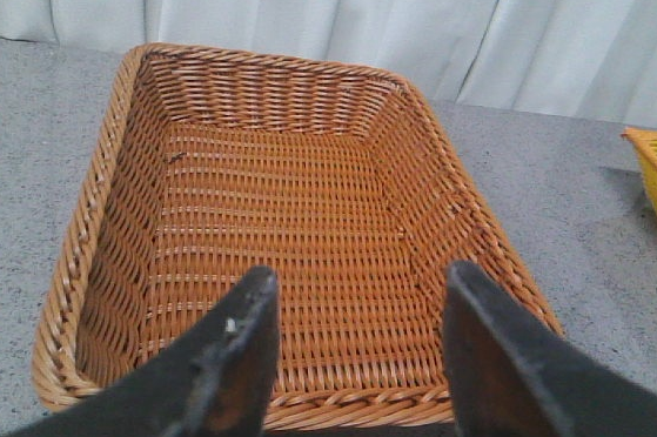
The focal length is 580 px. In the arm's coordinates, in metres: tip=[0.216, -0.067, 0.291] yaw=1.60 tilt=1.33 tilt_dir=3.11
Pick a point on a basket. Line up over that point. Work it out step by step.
Basket: at (316, 172)
Spot straight below the gripper: below the picture
Offset right in the picture ≈ 0.015 m
Offset up in the picture ≈ 0.304 m
Picture right, in the arm's axes = (cos(yaw), sin(yaw)) = (cos(1.60), sin(1.60)) = (-0.029, 1.000)
Picture up, in the arm's axes = (-sin(yaw), cos(yaw)) = (-1.000, -0.029)
Move = offset right × picture right + offset up × picture up = 0.015 × (-0.029, 1.000) + 0.304 × (-1.000, -0.029) = (-0.304, 0.006) m
New position = tip + move = (0.216, -0.067) + (-0.304, 0.006) = (-0.088, -0.061) m
Distance to move = √((-0.304)² + 0.006²) = 0.304 m
Already lined up (within 0.02 m)? 0.304 ≥ 0.02, so no
